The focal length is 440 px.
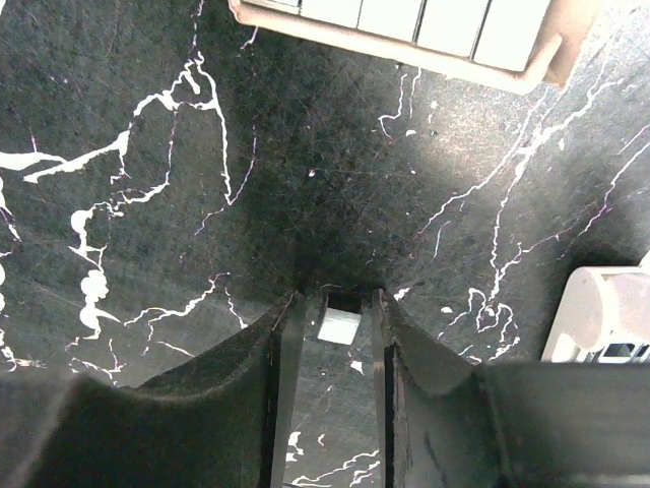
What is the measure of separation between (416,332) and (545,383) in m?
0.070

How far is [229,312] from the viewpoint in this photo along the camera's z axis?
15.8 centimetres

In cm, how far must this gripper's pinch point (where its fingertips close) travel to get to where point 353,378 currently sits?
4.3

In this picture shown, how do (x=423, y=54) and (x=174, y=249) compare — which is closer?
(x=423, y=54)

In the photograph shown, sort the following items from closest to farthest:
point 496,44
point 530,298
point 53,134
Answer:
point 496,44 < point 53,134 < point 530,298

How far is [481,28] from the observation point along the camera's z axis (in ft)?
0.310

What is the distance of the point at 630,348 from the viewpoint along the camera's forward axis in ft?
0.439

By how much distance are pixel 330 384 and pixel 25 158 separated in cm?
12.8

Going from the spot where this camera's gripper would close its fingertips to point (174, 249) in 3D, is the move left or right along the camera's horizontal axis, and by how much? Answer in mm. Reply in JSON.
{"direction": "left", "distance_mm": 51}

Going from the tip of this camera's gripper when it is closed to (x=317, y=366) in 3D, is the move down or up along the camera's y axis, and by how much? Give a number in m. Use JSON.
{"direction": "down", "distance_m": 0.028}

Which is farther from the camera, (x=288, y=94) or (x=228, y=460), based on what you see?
(x=288, y=94)

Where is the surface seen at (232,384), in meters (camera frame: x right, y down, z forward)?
(-0.015, 0.023, 0.073)

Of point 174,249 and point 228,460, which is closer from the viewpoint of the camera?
point 228,460

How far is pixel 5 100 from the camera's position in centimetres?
12.0

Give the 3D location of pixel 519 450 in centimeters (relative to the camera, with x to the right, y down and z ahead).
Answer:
(1.4, 1.5, 3.1)

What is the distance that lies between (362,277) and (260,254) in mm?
34

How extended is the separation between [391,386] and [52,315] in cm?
13.5

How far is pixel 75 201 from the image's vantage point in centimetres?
13.6

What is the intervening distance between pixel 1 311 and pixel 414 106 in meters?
0.160

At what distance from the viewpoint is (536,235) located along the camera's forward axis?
131mm

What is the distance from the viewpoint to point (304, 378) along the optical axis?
176 mm

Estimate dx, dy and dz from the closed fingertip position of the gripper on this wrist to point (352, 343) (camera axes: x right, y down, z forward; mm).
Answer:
(7, 18, 14)

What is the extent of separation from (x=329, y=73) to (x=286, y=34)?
1.3cm

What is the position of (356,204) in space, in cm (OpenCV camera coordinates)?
(1.0, -1.1, 13.0)

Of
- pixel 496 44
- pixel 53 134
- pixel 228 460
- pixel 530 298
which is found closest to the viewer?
pixel 228 460

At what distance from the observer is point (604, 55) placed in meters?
0.101

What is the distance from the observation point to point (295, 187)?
128 millimetres
